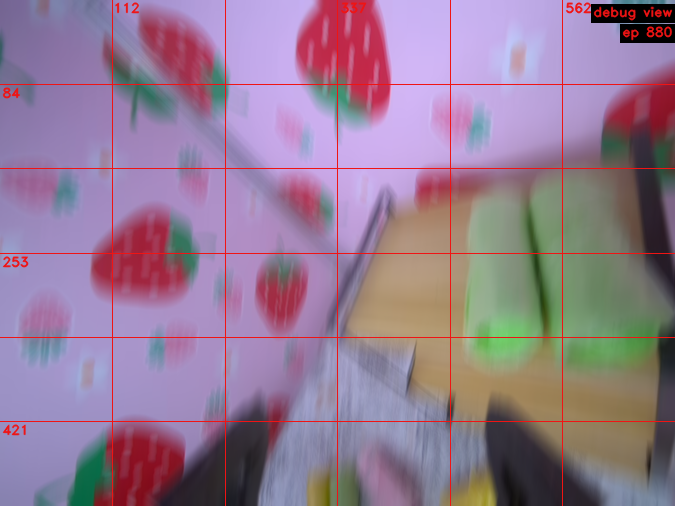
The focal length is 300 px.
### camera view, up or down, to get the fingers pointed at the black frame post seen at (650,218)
up

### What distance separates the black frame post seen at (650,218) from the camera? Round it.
around 21 cm

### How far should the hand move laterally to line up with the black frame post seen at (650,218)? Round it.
right: 19 cm

